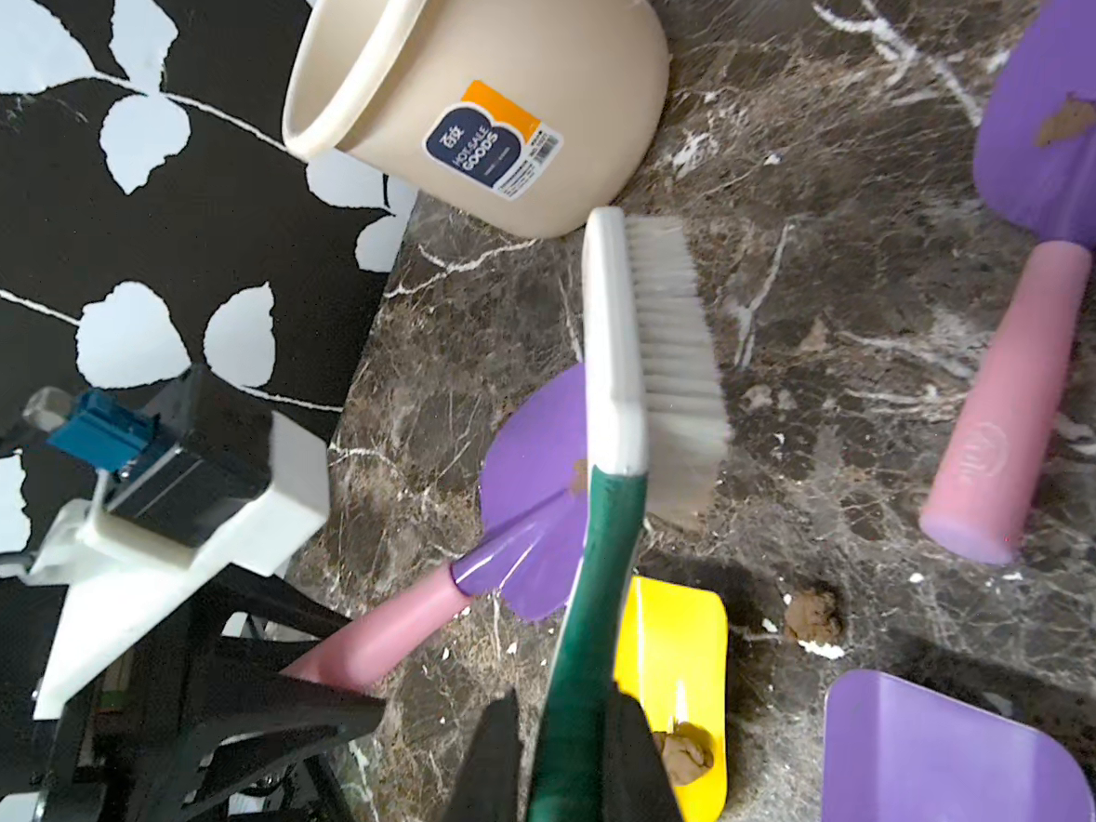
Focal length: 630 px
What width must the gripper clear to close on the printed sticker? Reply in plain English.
The real width of the printed sticker is roughly 6.4 cm.

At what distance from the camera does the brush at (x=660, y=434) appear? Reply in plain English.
Looking through the camera, the brush at (x=660, y=434) is about 12.0 cm away.

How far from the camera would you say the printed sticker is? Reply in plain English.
Along the camera's viewing axis, the printed sticker is 35.0 cm out.

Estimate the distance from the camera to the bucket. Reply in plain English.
The camera is separated from the bucket by 32.0 cm.

